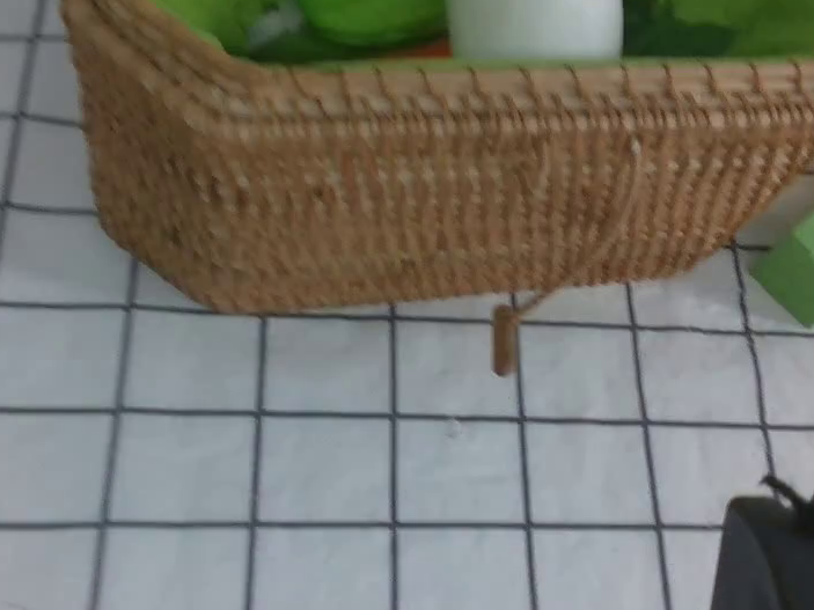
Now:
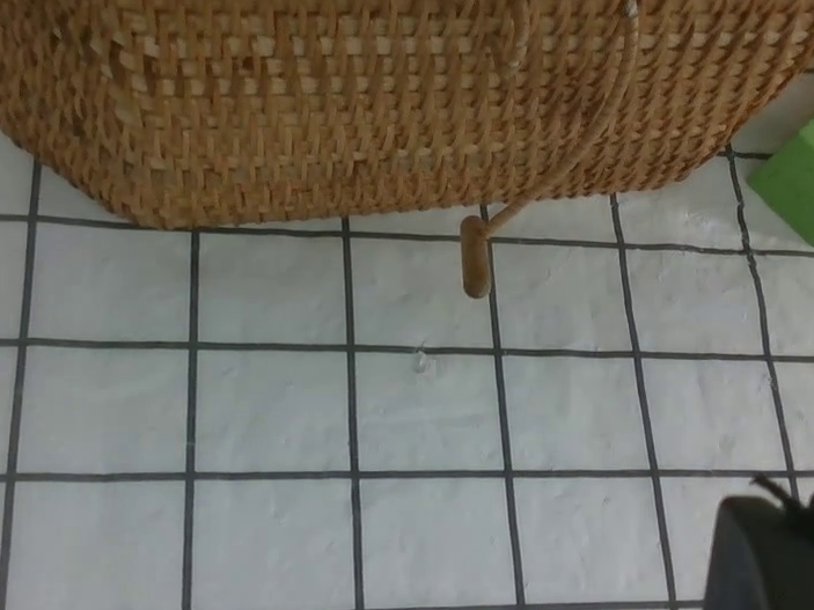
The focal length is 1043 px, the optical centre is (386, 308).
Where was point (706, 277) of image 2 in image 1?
[709, 355]
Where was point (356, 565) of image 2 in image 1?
[392, 603]
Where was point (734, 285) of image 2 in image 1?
[734, 362]
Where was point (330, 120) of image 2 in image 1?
[383, 231]
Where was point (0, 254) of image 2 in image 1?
[101, 336]
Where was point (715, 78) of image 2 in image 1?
[710, 193]
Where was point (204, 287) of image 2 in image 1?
[270, 364]
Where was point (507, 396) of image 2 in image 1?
[529, 458]
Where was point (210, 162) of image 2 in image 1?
[281, 264]
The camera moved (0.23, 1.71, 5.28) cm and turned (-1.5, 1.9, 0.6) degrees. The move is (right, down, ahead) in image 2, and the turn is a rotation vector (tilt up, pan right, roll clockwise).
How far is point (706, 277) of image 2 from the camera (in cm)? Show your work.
Same point in image 1: (709, 355)
Lens distortion: small
Without the rotation = (709, 355) rotated by (1.5, -1.9, -0.6) degrees = (672, 324)
Disparity in y = 324 - 277 = 47 px
Pixels from centre = 324 - 308 = 16 px
Depth = (focal length · move down - pixels from centre · move ahead) / disparity = (1043 · 1.71 - 16 · 5.28) / 47 = (1783.53 - 84.48) / 47 = 1699.05 / 47 = 36.1 cm
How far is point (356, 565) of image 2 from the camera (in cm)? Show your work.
Same point in image 1: (392, 603)
Lens distortion: small
Without the rotation = (392, 603) rotated by (1.5, -1.9, -0.6) degrees = (360, 574)
Disparity in y = 574 - 565 = 9 px, too small to triangulate
Depth ≈ 30.1 cm
